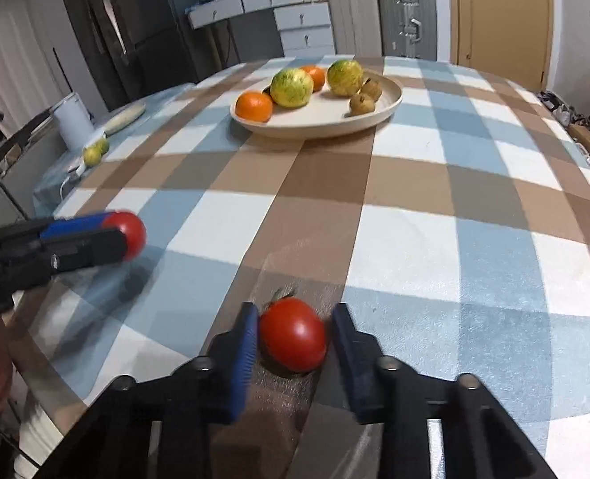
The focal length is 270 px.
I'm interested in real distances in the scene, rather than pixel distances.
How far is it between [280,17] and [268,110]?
1.697 metres

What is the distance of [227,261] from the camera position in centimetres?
17.1

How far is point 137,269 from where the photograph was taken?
18.1 centimetres

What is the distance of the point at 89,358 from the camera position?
0.135 meters

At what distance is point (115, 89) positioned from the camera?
206.3cm

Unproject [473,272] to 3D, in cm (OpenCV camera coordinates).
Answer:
(10.5, 1.9, 13.5)

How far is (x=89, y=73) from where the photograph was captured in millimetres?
1888

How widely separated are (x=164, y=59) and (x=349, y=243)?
2.396 m

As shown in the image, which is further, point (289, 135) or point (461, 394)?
point (289, 135)

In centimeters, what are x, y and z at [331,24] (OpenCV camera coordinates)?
(23.6, -137.7, 132.7)

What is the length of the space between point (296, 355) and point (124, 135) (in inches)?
33.83

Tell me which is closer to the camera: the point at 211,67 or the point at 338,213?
the point at 338,213

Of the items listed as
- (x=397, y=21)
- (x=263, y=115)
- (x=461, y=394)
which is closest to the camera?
(x=461, y=394)

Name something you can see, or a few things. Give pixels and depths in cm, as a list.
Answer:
- checked worktop (436, 227): 16.1 cm

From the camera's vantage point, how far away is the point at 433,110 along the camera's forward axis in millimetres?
269

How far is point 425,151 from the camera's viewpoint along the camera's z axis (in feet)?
0.710

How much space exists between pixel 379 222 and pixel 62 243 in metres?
0.181

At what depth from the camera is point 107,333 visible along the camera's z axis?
0.147m
